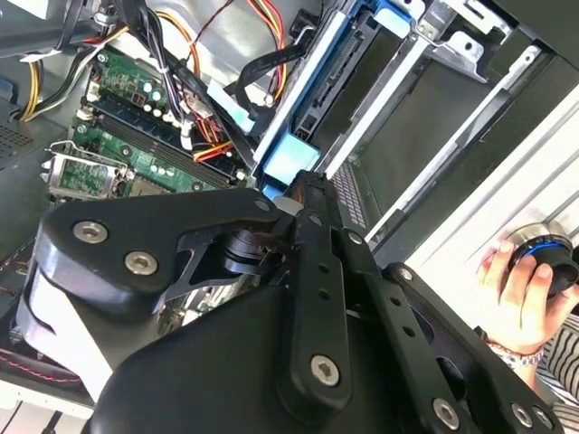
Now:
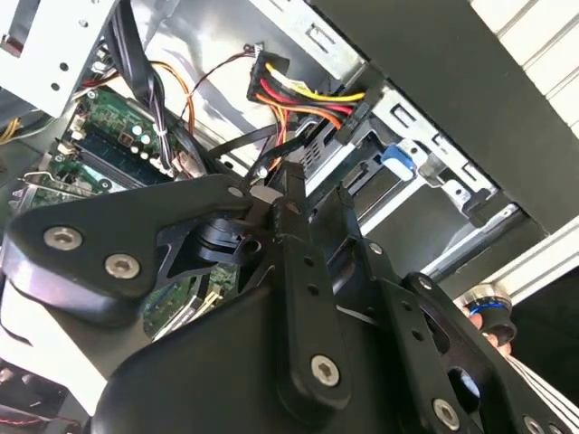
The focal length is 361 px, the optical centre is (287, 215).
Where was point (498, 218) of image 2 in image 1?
[519, 67]
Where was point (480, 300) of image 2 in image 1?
[533, 241]
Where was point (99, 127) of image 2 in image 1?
[114, 92]
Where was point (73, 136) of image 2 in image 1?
[88, 98]
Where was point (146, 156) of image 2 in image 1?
[158, 114]
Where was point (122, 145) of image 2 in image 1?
[135, 105]
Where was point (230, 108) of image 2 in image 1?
[235, 56]
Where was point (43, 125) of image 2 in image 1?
[62, 96]
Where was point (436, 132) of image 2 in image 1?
out of view
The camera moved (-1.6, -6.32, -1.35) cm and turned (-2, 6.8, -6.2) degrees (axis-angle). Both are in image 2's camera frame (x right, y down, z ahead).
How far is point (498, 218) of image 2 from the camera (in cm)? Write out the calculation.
In image 1: (519, 67)
Lens distortion: small
Without the rotation = (519, 67) rotated by (2, -6.8, 6.2) degrees = (479, 85)
Shift in y = 85 − 218 = -133 px
Pixels from centre = 85 − 215 = -130 px
Depth = (focal length × move down − pixels from centre × move ahead) / shift = (361 × (-6.32) − (-130) × (-1.35)) / (-133) = (-2281.52 − 175.5) / (-133) = -2457.02 / (-133) = 18.5 cm
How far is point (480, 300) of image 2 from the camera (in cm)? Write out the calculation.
In image 1: (533, 241)
Lens distortion: small
Without the rotation = (533, 241) rotated by (2, -6.8, 6.2) degrees = (471, 249)
Shift in y = 249 − 300 = -51 px
Pixels from centre = 249 − 215 = 34 px
Depth = (focal length × move down − pixels from centre × move ahead) / shift = (361 × (-6.32) − 34 × (-1.35)) / (-51) = (-2281.52 − (-45.9)) / (-51) = -2235.62 / (-51) = 43.8 cm
